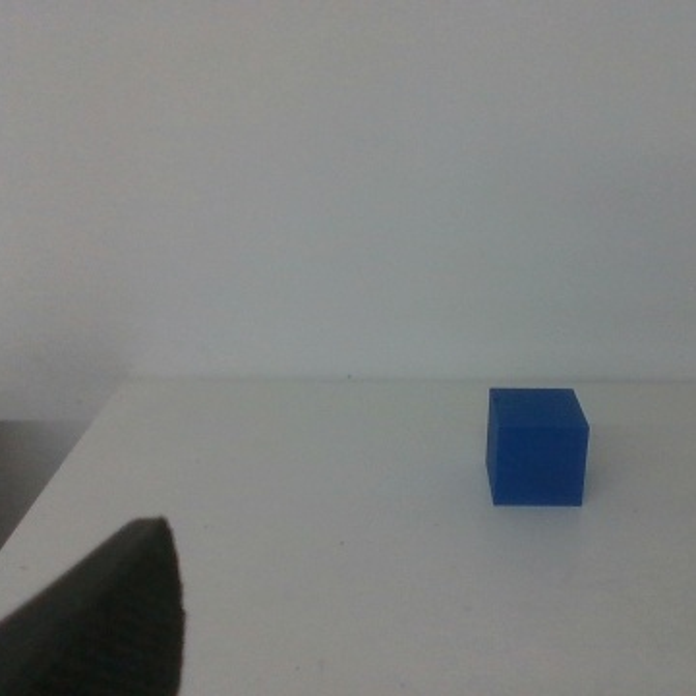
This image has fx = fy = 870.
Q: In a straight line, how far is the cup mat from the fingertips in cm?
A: I don't see any cup mat in this image.
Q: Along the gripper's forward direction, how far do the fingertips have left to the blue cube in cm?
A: about 32.8 cm
